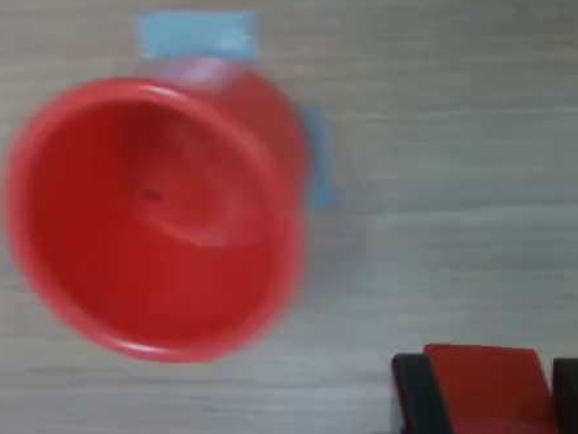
How wide is the red cup from the gripper's point of view? No need to be exact. -> My estimate is 0.10 m.
Camera-to-red cup range? No need to be exact. -> 0.32 m from the camera.
